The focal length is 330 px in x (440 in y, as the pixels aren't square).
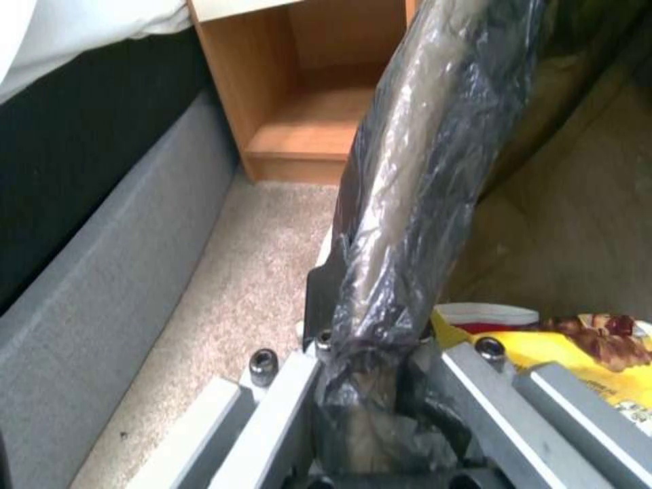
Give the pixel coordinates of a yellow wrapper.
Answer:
[598, 360]

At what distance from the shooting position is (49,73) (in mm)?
424

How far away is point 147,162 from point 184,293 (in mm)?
206

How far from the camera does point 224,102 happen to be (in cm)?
71.2

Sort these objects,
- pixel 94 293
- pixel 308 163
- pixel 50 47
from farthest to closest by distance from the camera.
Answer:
pixel 308 163 > pixel 94 293 > pixel 50 47

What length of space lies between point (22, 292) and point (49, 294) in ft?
0.092

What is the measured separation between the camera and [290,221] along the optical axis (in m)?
0.726

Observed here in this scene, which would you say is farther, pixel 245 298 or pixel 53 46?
pixel 245 298

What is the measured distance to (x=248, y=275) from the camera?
0.666 meters

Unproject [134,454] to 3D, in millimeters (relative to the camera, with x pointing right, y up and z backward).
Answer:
(-296, -240, -511)

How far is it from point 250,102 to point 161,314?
0.403 m

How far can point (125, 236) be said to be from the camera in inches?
21.31

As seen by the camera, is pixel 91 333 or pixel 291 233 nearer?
pixel 91 333

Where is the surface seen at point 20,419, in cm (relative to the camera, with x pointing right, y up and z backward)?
(-39.8, -16.8, -42.9)

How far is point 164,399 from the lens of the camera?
553 millimetres

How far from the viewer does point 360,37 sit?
86.8cm

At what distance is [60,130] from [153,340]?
0.993 ft

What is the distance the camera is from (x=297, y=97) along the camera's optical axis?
0.876m
